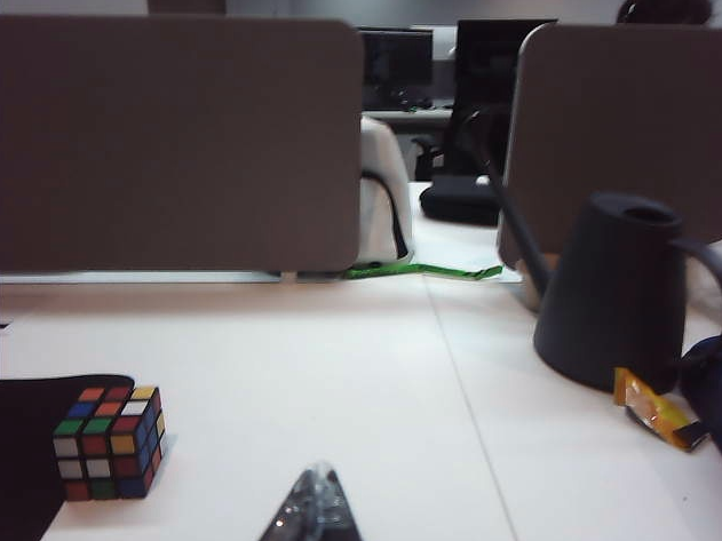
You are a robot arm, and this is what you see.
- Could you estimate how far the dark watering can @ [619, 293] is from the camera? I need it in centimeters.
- ~49 cm.
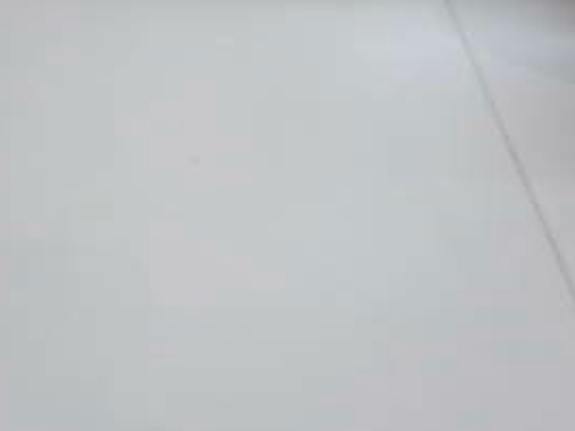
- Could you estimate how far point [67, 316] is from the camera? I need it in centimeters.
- ~35 cm.
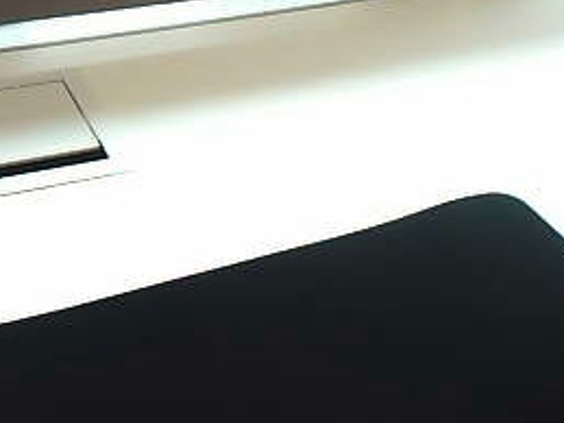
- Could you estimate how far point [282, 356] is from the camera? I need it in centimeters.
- ~43 cm.
